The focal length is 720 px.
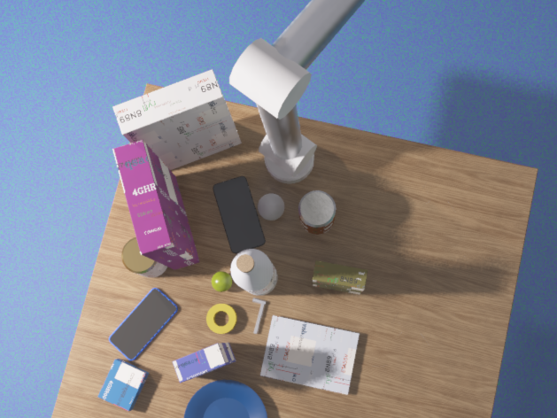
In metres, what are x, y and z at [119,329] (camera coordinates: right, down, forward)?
(-0.330, 0.252, 1.492)

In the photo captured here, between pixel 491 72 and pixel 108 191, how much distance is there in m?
1.36

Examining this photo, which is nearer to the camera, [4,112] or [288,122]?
[288,122]

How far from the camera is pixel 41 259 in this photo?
7.849 feet

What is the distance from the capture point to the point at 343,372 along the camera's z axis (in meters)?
1.45

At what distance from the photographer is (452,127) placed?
7.849 ft

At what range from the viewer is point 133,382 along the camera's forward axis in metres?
1.45

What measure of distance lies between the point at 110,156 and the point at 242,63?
1535 mm

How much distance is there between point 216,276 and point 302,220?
21.5 centimetres

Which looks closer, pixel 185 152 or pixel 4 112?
pixel 185 152

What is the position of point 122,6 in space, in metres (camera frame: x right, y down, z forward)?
(-0.552, -0.716, 2.535)

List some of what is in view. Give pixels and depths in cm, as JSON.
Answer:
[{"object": "box", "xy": [123, 384], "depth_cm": 145.2}, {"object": "ball", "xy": [221, 282], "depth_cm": 146.3}, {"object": "phone", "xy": [238, 214], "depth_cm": 152.0}]

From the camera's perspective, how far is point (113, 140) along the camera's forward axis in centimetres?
245.1

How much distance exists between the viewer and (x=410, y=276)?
4.875 ft

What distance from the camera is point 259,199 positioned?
149.5 centimetres

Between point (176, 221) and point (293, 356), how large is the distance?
368mm

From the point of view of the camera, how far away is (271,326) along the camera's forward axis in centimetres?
147.0

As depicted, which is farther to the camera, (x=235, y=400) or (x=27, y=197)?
(x=27, y=197)
